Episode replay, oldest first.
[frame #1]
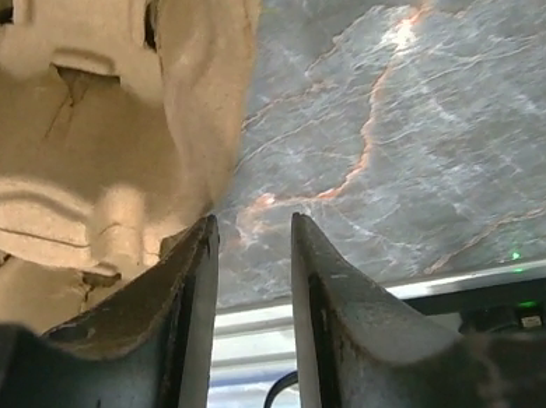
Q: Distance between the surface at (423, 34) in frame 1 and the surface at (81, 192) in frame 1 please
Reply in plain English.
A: Estimated: 113 mm.
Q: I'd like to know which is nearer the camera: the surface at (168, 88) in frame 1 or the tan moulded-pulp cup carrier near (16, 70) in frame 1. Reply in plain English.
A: Pretty sure it's the surface at (168, 88) in frame 1.
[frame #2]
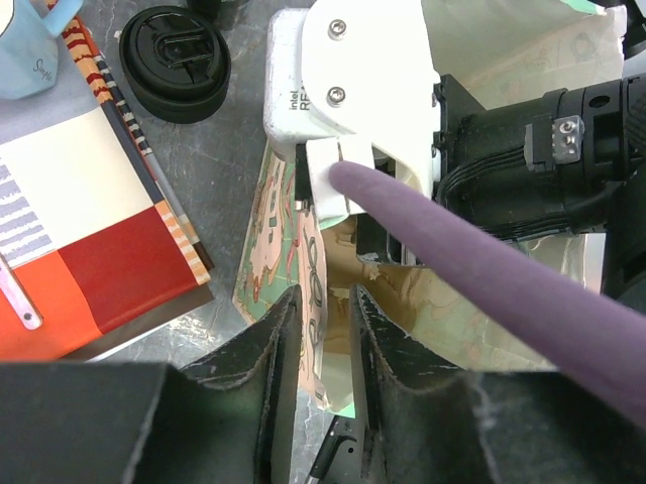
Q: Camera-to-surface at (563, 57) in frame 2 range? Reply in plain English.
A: Maybe 208 mm.
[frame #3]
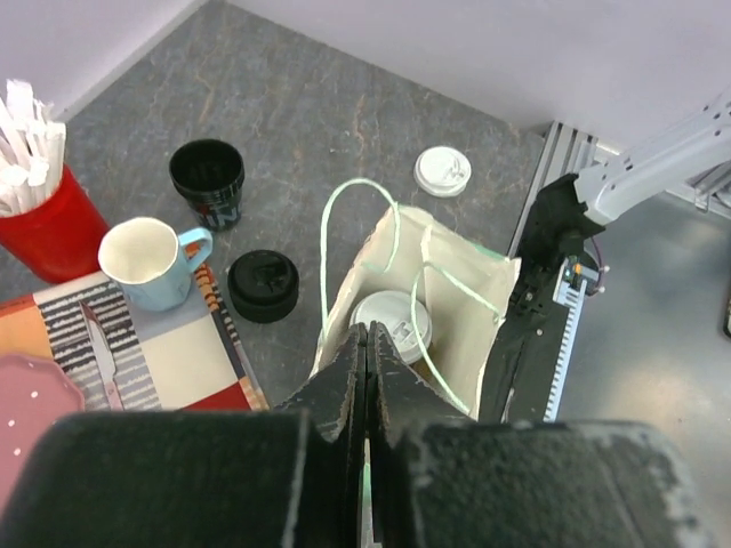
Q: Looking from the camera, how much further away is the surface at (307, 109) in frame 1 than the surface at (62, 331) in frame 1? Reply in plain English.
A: Depth difference is 121 mm.
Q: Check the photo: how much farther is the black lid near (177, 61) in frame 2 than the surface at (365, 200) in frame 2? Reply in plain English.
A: Around 240 mm, I think.
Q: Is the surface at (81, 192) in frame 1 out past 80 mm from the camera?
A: yep
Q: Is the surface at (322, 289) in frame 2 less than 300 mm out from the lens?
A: yep
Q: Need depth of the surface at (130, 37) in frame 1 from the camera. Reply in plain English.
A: It's roughly 150 mm from the lens.
